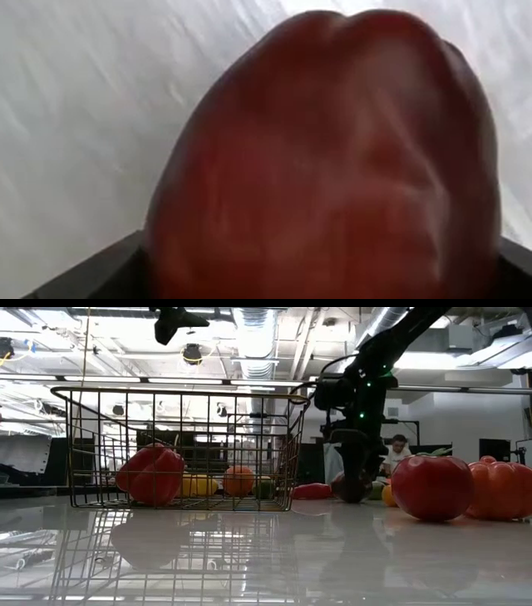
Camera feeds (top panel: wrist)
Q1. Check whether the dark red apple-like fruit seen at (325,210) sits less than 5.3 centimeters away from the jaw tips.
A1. Yes.

